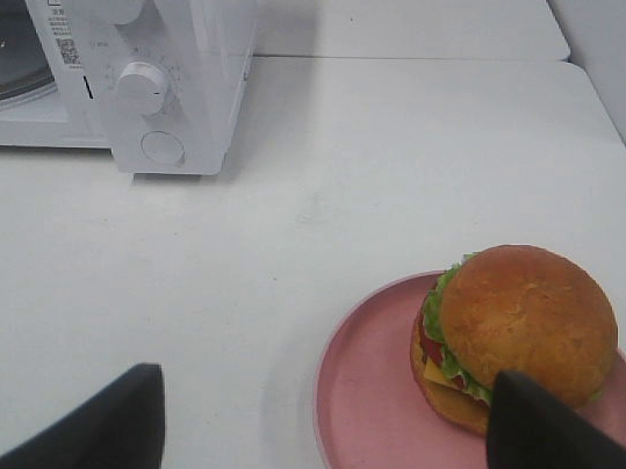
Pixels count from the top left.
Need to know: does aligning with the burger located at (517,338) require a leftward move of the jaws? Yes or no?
No.
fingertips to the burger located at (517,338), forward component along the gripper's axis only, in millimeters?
171
